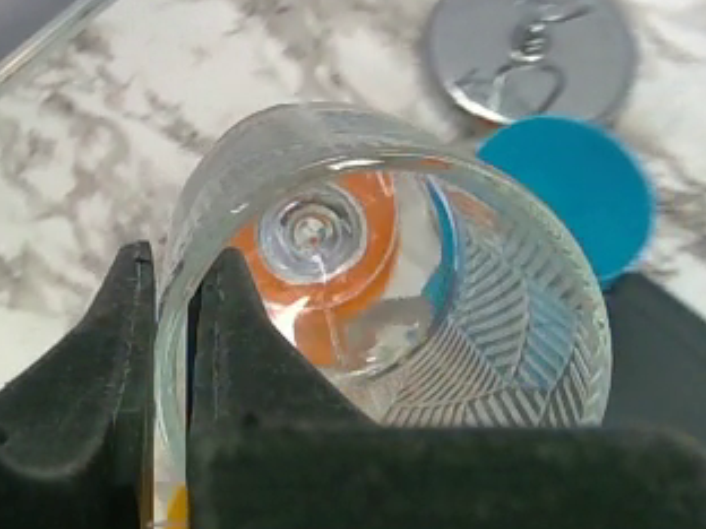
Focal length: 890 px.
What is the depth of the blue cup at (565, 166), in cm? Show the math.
True size ~ 8.0 cm
Edges: (522, 121), (644, 248)
Apparent size = sqrt((644 - 522)**2 + (248 - 121)**2) = 176 px
Distance from the camera = focal length * true size / apparent size = 890 * 8.0 / 176 = 40.5 cm
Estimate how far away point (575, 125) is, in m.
0.422
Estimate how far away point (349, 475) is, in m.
0.033
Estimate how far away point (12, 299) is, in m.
0.593
